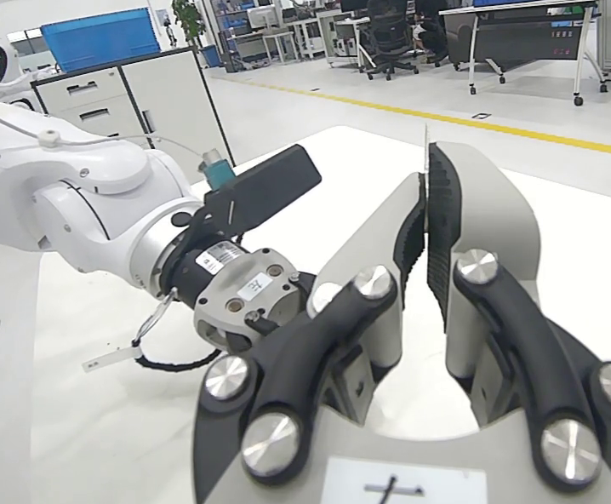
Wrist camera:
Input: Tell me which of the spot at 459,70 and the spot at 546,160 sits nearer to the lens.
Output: spot at 546,160
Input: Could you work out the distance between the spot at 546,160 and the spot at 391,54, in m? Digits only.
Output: 3.81
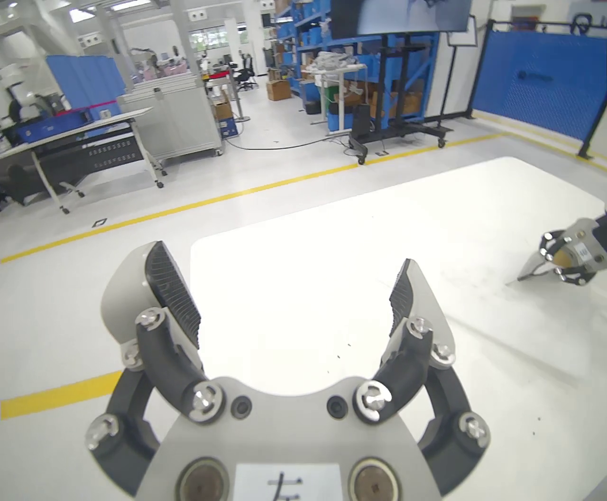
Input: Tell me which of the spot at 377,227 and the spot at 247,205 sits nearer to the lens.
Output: spot at 377,227
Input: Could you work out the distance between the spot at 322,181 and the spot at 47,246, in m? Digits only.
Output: 2.75
